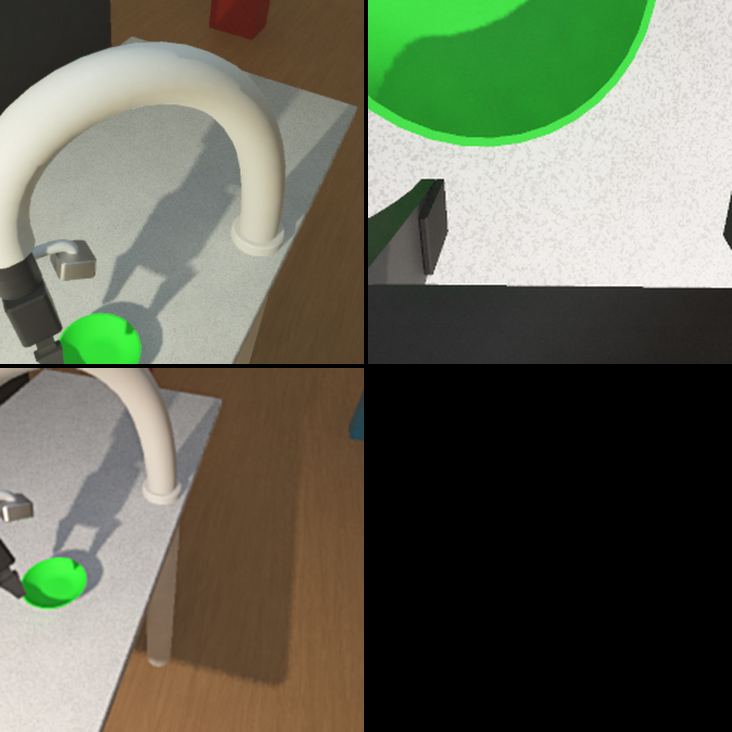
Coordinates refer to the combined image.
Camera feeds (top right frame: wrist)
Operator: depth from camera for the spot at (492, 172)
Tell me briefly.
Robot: Close to 18.1 cm.
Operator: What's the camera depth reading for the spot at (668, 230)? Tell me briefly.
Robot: Estimated at 21.4 cm.
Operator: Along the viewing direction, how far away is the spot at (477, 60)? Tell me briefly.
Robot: 16.1 cm or so.
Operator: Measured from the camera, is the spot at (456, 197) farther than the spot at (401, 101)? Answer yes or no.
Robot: Yes.
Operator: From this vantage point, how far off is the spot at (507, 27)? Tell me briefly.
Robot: About 16.1 cm.
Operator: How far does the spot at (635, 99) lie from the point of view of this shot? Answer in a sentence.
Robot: The depth is 18.8 cm.
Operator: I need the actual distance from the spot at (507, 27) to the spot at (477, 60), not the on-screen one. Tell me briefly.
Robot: About 1.6 cm.
